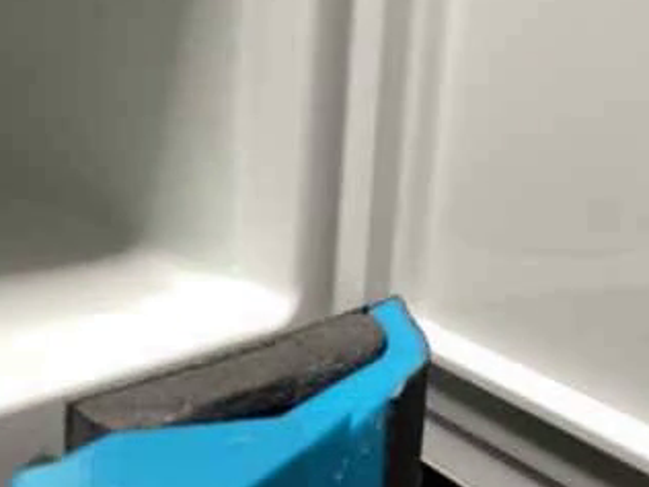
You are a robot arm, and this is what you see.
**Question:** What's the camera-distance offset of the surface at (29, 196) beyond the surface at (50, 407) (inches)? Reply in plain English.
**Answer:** My estimate is 8.2 inches.

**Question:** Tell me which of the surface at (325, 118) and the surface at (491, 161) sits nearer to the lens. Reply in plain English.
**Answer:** It looks like the surface at (491, 161) is nearer.

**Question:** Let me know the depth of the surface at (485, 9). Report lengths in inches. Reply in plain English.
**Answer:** 10.3 inches.

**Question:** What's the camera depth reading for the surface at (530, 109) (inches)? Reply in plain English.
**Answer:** 10.0 inches from the camera.

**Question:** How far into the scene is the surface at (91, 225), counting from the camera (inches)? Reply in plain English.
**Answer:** Around 17.4 inches.

